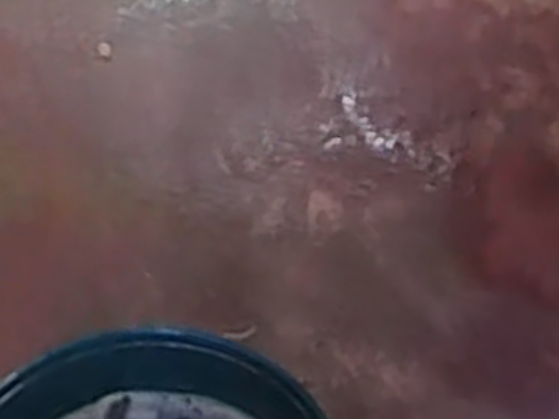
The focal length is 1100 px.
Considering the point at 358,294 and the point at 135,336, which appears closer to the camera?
the point at 135,336

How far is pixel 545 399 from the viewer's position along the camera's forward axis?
3.773ft

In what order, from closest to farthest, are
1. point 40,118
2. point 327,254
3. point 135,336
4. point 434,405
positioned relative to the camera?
point 135,336 → point 434,405 → point 327,254 → point 40,118

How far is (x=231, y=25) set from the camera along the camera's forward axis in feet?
4.796

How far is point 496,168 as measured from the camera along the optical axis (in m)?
1.330

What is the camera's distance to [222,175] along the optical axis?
4.325ft

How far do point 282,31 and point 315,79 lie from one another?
0.313 ft

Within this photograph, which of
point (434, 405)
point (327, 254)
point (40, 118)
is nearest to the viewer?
point (434, 405)

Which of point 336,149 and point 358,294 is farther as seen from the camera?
point 336,149

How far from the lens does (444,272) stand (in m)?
1.216

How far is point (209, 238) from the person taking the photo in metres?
1.260

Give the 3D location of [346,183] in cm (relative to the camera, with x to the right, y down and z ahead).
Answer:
(7.9, -3.1, 131.5)

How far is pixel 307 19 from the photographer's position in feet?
4.813

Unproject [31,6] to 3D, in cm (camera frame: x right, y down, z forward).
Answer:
(-33.7, -27.5, 149.8)

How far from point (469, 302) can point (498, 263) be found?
65 millimetres

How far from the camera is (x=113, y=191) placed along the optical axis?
51.18 inches

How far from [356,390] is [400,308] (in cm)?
10.6

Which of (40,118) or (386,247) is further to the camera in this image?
(40,118)

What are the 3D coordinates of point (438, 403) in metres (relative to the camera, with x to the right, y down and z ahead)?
(0.164, 0.200, 1.125)

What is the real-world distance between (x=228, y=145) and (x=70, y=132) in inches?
7.84

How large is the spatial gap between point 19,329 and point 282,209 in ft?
1.093

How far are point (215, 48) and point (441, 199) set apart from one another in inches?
14.56

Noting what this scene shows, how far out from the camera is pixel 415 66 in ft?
4.713
